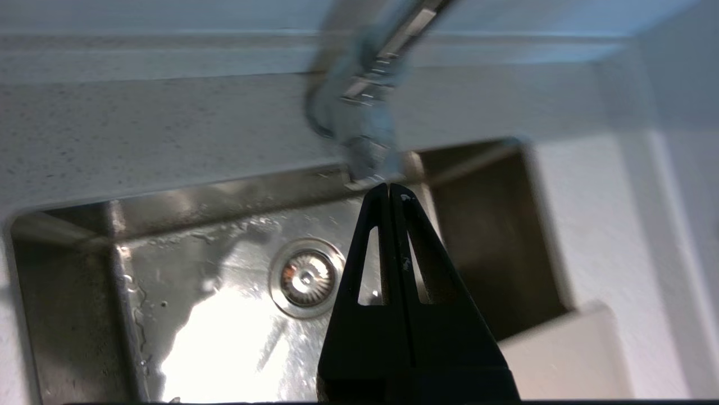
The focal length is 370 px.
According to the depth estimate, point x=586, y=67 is 49.0cm from the camera.
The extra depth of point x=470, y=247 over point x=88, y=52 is 30.7cm.
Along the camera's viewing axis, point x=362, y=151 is 26.6cm out.
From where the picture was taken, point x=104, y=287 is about 39.5cm away.
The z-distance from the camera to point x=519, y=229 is 46.2cm.
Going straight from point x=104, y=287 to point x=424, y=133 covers 38.6cm.
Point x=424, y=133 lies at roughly 38.6cm from the camera.
